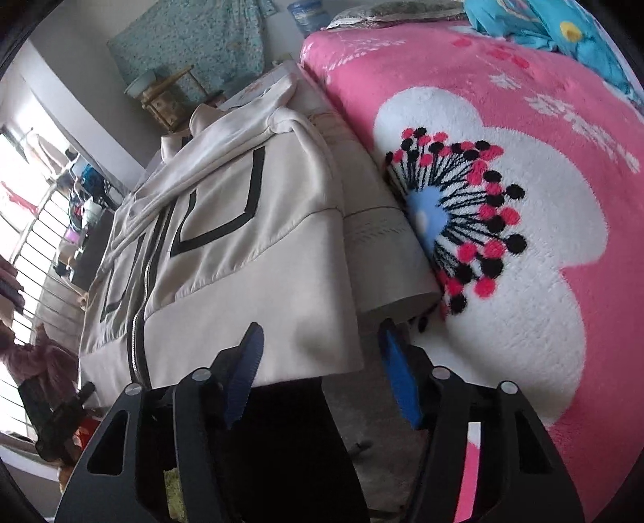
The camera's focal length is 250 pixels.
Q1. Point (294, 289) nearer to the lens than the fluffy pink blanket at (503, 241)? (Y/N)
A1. N

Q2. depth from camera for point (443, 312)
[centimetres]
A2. roughly 12.0 cm

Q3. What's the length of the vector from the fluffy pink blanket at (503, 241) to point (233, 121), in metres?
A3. roughly 0.416 m

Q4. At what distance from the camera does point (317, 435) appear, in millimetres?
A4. roughly 203 mm

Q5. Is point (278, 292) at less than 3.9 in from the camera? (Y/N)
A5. N

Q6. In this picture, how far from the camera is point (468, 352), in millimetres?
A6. roughly 99 mm

